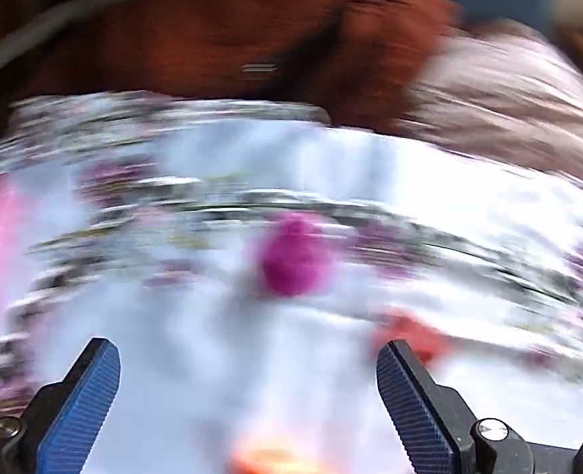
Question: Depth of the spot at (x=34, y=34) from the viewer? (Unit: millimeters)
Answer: Around 723mm

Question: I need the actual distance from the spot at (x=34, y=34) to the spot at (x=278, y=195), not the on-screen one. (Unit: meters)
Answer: Around 0.807m

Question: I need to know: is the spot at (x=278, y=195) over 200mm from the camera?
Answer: Yep

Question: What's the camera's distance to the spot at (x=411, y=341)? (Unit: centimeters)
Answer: Around 24.2cm

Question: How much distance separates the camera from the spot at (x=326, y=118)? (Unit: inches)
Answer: Around 22.1in

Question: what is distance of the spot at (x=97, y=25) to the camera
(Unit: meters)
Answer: Around 0.672m

